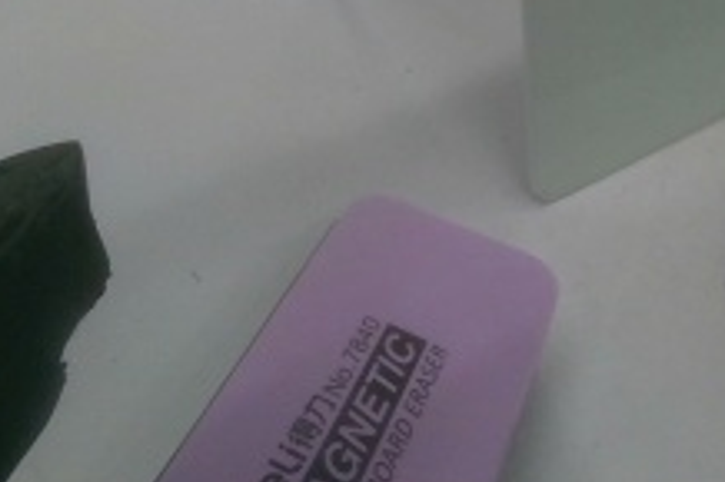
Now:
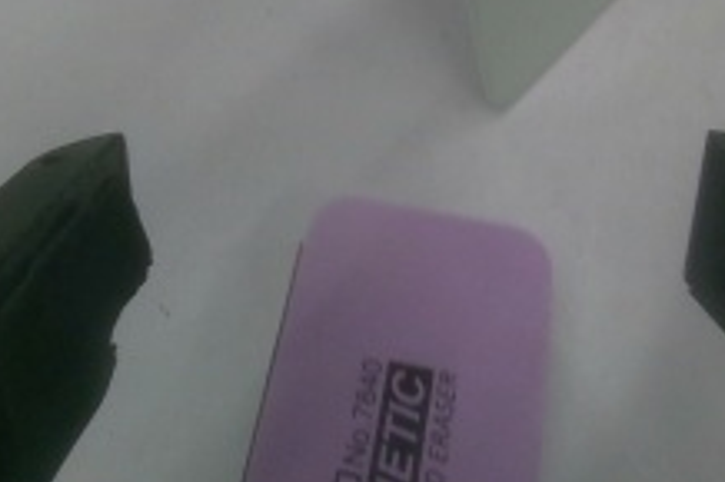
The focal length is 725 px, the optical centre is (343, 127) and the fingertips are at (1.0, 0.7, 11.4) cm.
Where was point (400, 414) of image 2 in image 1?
[386, 367]
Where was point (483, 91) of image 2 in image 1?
[528, 182]
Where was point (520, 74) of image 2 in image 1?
[565, 179]
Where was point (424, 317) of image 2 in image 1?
[429, 299]
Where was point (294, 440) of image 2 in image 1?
[281, 360]
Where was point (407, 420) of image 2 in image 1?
[391, 373]
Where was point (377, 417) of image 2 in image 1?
[364, 363]
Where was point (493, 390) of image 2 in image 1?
[480, 373]
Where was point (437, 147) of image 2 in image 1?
[473, 218]
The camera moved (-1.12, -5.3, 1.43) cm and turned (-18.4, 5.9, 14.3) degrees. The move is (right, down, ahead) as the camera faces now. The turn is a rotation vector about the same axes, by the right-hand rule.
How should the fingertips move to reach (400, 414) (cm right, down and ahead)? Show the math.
In image 1: (386, 367)
Lens distortion: small
Without the rotation = (386, 367) rotated by (18.4, -5.9, -14.3) degrees = (338, 120)
Disparity in y = 120 - 414 = -294 px
Pixels from centre = 120 - 127 = -7 px
Depth = (focal length × move down - pixels from centre × move ahead) / disparity = (725 × (-5.3) - (-7) × 1.43) / (-294) = (-3842.5 - (-10.01)) / (-294) = -3832.49 / (-294) = 13.0 cm
Right of the camera = (x - centre x) × depth / focal length = (400 - 343) × 13.0 / 725 = 1.0 cm
Down from the camera = (y - centre y) × depth / focal length = (414 - 127) × 13.0 / 725 = 5.1 cm
From the fingertips = (right, down, depth) - fingertips = (1.0, 5.1, 13.0) - (1.0, 0.7, 11.4) = (0.0, 4.4, 1.6) cm
If I closed now, would that point be between the fingertips? no
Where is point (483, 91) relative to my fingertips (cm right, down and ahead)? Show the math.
In image 1: (528, 182)
Lens distortion: small
Without the rotation = (528, 182) rotated by (18.4, -5.9, -14.3) degrees = (434, -91)
Disparity in y = -91 - 91 = -182 px
Pixels from centre = -91 - 127 = -218 px
Depth = (focal length × move down - pixels from centre × move ahead) / disparity = (725 × (-5.3) - (-218) × 1.43) / (-182) = (-3842.5 - (-311.74)) / (-182) = -3530.76 / (-182) = 19.4 cm
Right of the camera = (x - centre x) × depth / focal length = (483 - 343) × 19.4 / 725 = 3.7 cm
Down from the camera = (y - centre y) × depth / focal length = (91 - 127) × 19.4 / 725 = -1.0 cm
From the fingertips = (right, down, depth) - fingertips = (3.7, -1.0, 19.4) - (1.0, 0.7, 11.4) = (2.7, -1.7, 8.0) cm
If I closed now, would that point be between the fingertips? no
